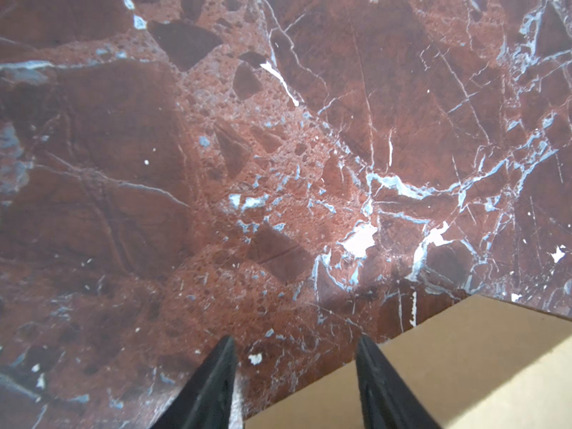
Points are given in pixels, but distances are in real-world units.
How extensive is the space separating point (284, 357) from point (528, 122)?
0.730 ft

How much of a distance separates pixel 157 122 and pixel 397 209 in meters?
0.134

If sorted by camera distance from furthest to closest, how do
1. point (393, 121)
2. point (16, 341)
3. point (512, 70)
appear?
point (512, 70)
point (393, 121)
point (16, 341)

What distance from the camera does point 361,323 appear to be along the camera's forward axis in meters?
0.131

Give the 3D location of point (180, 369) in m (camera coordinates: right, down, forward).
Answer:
(-0.048, 0.066, 0.112)

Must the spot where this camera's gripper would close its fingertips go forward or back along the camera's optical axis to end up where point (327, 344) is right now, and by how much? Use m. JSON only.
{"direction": "forward", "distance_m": 0.031}

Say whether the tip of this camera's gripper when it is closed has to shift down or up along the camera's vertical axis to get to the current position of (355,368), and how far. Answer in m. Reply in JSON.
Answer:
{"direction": "down", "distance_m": 0.024}

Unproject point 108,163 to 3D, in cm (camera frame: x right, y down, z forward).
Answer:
(-7.9, -2.1, 11.0)

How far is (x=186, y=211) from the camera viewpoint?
0.380 feet

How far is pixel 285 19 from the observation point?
0.430 ft

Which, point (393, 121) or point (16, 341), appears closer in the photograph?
point (16, 341)

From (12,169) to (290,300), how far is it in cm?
13.0

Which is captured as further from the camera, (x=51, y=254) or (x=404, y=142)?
(x=404, y=142)

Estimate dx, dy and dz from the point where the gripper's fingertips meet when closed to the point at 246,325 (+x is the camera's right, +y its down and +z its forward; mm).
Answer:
(-23, 1, 23)

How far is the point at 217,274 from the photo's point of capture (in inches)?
4.61

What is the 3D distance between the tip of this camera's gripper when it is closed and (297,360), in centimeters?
3.4

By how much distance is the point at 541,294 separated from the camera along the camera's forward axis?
0.159m

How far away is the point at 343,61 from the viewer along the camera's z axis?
5.39 inches

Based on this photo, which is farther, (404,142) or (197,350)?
(404,142)

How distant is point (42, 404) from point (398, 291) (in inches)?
6.65

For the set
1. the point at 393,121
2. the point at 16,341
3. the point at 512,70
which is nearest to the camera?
the point at 16,341

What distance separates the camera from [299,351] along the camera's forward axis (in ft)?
0.404

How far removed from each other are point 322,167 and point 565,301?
200 mm

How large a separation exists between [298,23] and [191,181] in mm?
100

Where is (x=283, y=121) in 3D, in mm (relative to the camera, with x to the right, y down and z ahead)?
(-1, -46, 128)

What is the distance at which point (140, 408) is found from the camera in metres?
0.108

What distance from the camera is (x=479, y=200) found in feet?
0.499
